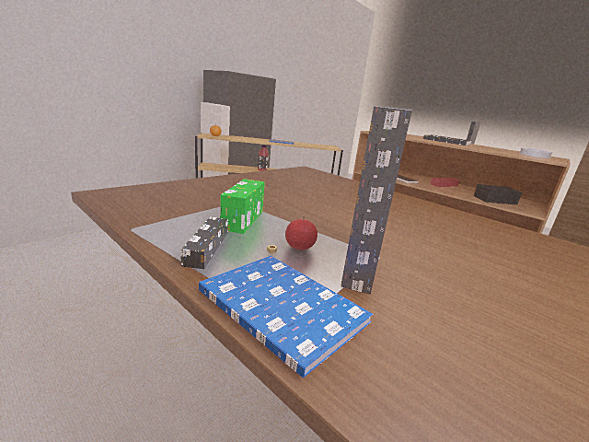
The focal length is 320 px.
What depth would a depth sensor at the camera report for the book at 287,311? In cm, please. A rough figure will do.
47 cm from the camera.
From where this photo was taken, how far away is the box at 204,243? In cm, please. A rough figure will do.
Its depth is about 61 cm.
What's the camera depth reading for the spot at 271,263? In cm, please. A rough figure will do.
Roughly 60 cm from the viewpoint.
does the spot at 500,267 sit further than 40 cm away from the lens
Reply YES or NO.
YES.
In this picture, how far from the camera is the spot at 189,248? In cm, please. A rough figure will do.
58 cm.
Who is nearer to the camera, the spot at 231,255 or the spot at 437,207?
Pretty sure it's the spot at 231,255.
